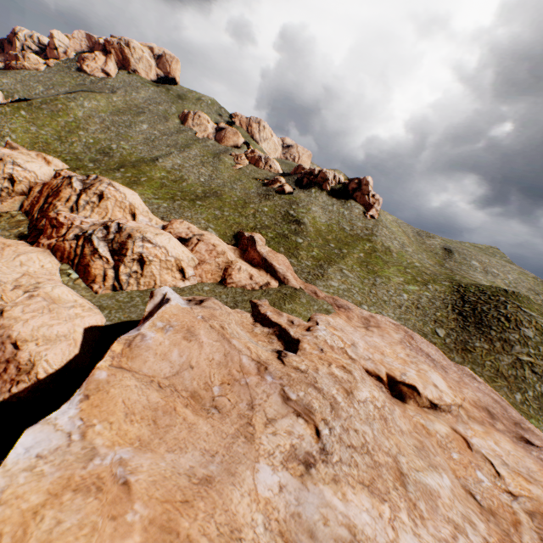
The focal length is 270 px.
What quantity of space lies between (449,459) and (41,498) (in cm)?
2287

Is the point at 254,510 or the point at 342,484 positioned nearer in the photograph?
the point at 254,510

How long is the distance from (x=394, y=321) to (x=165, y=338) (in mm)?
28444

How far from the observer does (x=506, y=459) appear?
1986 cm

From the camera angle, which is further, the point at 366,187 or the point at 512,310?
the point at 366,187

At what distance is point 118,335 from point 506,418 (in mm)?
36066

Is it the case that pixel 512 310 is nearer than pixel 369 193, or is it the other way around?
pixel 512 310

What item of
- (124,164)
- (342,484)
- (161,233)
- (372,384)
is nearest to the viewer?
(342,484)

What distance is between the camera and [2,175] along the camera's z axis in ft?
140

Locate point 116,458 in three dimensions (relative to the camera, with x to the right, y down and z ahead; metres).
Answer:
(-6.49, 7.84, 11.38)

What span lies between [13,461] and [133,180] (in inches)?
2360

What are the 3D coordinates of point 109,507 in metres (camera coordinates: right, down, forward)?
(-5.71, 8.30, 9.54)

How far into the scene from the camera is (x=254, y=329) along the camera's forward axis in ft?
87.9

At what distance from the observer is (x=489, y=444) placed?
68.9 ft

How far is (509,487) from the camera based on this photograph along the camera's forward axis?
17734mm

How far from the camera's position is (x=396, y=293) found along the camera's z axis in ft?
140

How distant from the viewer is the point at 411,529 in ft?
42.5

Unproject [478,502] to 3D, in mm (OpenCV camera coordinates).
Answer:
(12380, 13798, 16203)

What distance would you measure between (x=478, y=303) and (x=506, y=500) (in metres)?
30.5

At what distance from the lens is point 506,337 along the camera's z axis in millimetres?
34938

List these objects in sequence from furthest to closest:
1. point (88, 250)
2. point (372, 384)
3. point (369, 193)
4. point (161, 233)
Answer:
point (369, 193) → point (161, 233) → point (88, 250) → point (372, 384)

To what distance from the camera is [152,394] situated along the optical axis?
15195 millimetres

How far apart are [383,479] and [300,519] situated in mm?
5890
